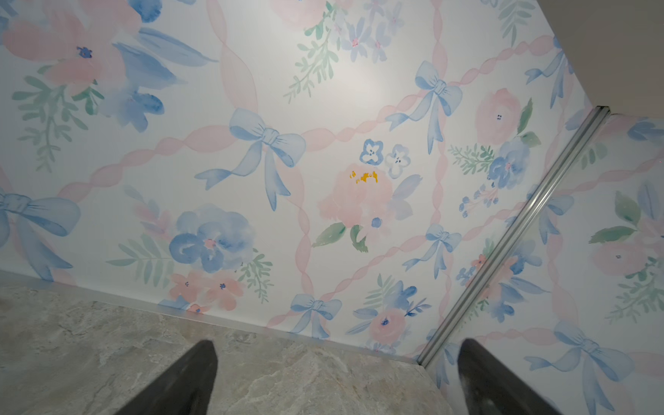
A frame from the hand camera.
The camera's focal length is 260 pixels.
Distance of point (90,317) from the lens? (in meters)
About 0.418m.
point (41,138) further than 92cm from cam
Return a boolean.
False
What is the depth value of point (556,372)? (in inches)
It's about 25.4in away.
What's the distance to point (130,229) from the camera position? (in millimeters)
Somewhere near 458mm.
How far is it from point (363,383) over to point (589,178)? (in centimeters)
Around 84.0cm.
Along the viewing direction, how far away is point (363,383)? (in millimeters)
Approximately 630mm.
